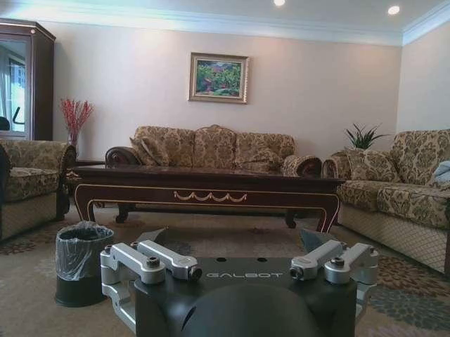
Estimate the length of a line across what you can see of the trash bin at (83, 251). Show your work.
Physical size: about 36.0 cm
Endpoints: (83, 305), (84, 221)
Size in the image = sqrt((84 - 83)^2 + (305 - 221)^2) = 84 px
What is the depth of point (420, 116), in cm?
346.5
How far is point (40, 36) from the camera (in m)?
3.276
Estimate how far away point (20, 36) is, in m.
3.191
